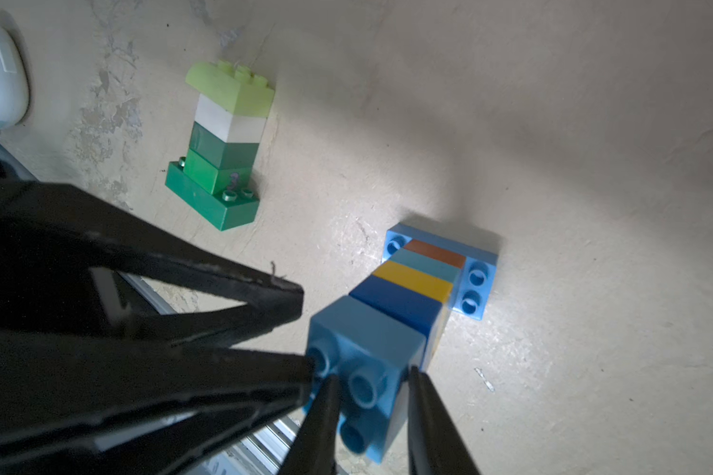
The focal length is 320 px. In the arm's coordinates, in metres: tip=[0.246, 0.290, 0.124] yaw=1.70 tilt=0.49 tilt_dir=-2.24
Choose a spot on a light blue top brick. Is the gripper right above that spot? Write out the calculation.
Light blue top brick: pixel (369, 343)
Spot straight below the gripper: (377, 398)
Error right in the image ≈ -0.001 m
Error up in the image ≈ 0.018 m
Image right, in the arm's axes = (cos(yaw), sin(yaw)) = (cos(1.70), sin(1.70)) = (-0.129, 0.992)
Image up, in the arm's axes = (-sin(yaw), cos(yaw)) = (-0.992, -0.129)
Move = error right · image right + error up · image up = -0.001 · (-0.129, 0.992) + 0.018 · (-0.992, -0.129) = (-0.018, -0.003) m
Target = tip + move = (0.246, 0.290) + (-0.018, -0.003) = (0.228, 0.287) m
Length of the move = √((-0.018)² + (-0.003)²) = 0.018 m
Lined up (within 0.02 m)? 0.018 < 0.02, so yes
